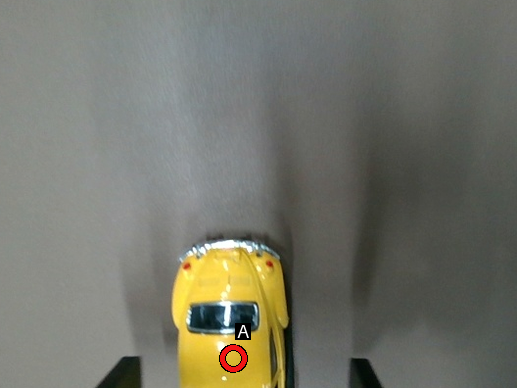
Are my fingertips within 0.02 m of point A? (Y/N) N
